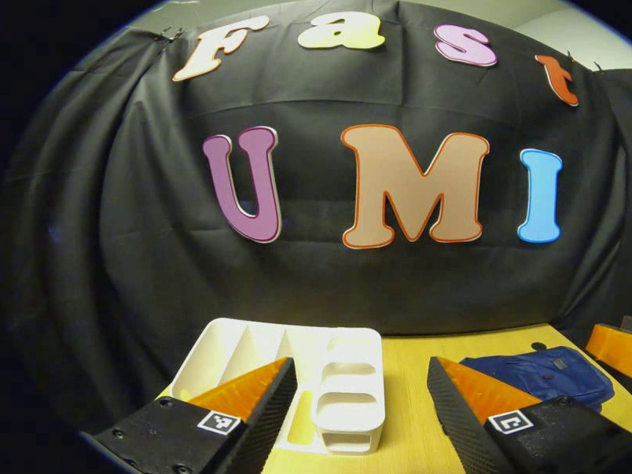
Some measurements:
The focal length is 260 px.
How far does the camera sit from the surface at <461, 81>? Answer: 0.330 m
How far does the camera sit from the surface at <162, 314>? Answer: 0.520 m
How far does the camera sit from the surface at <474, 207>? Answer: 0.380 m
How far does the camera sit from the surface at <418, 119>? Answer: 0.364 m
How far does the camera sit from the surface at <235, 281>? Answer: 0.479 m
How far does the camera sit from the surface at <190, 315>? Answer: 0.516 m
